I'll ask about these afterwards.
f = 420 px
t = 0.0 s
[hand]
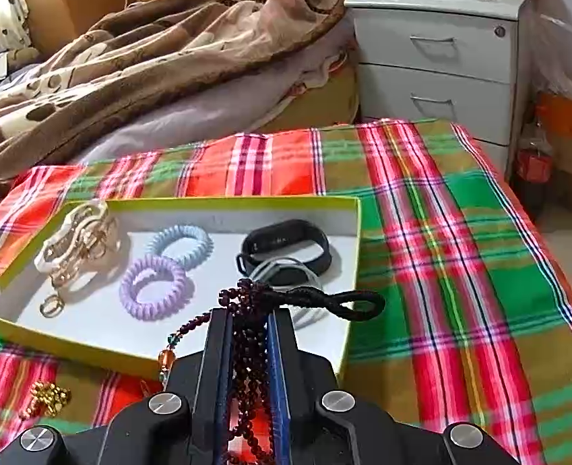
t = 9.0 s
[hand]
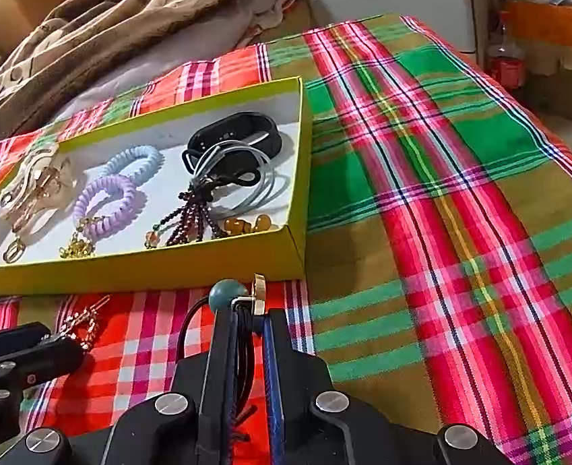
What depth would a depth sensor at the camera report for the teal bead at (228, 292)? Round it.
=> 5 in
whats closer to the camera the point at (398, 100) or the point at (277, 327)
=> The point at (277, 327)
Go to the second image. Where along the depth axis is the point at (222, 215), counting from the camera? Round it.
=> 9 in
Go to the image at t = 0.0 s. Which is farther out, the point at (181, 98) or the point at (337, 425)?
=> The point at (181, 98)
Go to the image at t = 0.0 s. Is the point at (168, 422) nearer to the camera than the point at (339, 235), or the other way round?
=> The point at (168, 422)
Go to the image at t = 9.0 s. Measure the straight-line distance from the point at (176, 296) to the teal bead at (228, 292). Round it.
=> 3 in
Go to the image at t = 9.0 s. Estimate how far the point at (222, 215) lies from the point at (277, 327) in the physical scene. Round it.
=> 5 in
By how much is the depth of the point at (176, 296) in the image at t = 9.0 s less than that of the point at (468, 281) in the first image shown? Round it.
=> 2 in
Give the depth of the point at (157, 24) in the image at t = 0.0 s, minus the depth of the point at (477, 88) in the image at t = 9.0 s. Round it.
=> 40 in
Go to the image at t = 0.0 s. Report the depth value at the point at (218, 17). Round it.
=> 43 in
